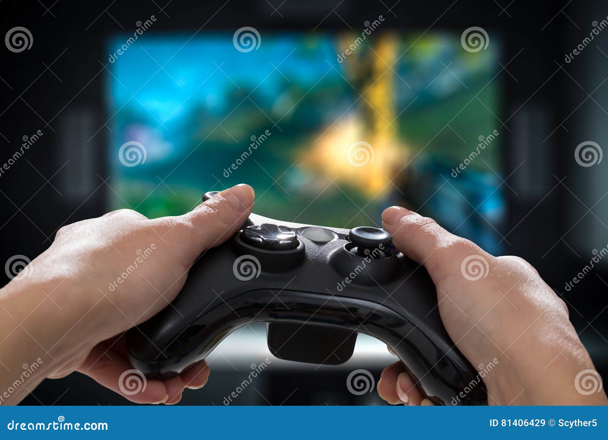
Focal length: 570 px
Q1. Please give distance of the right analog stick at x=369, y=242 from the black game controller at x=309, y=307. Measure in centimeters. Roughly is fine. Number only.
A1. 4

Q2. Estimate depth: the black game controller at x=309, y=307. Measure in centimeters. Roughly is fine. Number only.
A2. 24

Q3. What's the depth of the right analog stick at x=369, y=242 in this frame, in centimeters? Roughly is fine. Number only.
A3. 25

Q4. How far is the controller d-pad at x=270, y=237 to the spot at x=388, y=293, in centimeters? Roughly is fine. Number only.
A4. 6

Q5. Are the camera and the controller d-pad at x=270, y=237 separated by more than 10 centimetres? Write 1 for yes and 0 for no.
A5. 1

